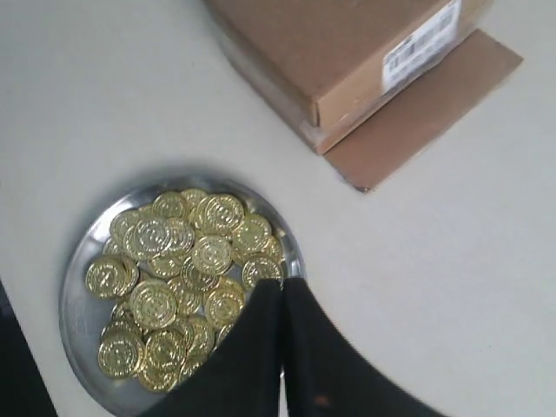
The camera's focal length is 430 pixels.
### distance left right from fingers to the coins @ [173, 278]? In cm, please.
Left by 8.6 centimeters.

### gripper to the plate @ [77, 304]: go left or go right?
Left.

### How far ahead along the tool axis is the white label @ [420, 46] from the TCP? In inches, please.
~9.2 inches.

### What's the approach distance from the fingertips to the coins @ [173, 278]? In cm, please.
~21.4 centimeters.

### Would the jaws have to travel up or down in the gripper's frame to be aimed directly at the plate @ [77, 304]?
Down.

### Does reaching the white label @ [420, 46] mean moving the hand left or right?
Right.

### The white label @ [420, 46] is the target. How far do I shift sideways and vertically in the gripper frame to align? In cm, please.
Right by 10.7 centimeters, then up by 6.3 centimeters.

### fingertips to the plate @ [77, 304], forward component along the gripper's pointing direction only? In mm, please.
~207 millimeters.

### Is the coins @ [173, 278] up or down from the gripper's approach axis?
Down.

